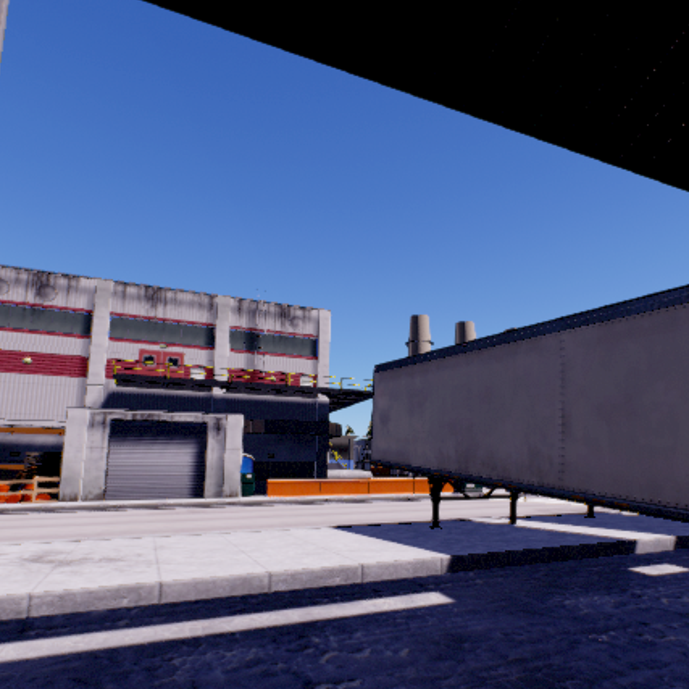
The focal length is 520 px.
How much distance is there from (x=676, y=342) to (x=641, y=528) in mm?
6378

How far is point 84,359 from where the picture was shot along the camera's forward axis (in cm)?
3722

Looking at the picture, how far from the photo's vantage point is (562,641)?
17.1ft

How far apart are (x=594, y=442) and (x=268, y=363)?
35686 mm

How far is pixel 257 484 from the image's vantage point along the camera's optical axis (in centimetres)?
3888

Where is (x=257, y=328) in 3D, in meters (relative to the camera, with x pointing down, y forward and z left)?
(-1.02, 41.80, 6.63)

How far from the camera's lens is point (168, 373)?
3559 centimetres

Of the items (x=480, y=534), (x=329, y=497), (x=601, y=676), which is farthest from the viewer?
(x=329, y=497)

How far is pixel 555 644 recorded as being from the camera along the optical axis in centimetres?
514

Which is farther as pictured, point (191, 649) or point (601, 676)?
point (191, 649)

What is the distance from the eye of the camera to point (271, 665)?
15.8 feet

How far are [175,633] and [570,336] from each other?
6640mm

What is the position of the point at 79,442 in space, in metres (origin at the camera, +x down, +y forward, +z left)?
(5.37, 28.51, 13.75)

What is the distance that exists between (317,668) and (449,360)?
24.2 ft

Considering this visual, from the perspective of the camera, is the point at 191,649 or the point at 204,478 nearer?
the point at 191,649

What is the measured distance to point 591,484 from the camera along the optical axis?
22.8 ft

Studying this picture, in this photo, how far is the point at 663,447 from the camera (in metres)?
5.95

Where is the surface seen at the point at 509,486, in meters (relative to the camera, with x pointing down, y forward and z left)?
(2.52, 8.62, -2.90)

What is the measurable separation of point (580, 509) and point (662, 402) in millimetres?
16663

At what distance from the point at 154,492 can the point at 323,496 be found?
9.52 metres

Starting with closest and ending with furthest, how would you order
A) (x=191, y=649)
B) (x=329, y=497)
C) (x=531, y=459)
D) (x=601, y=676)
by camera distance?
(x=601, y=676)
(x=191, y=649)
(x=531, y=459)
(x=329, y=497)

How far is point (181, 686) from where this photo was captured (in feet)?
14.6
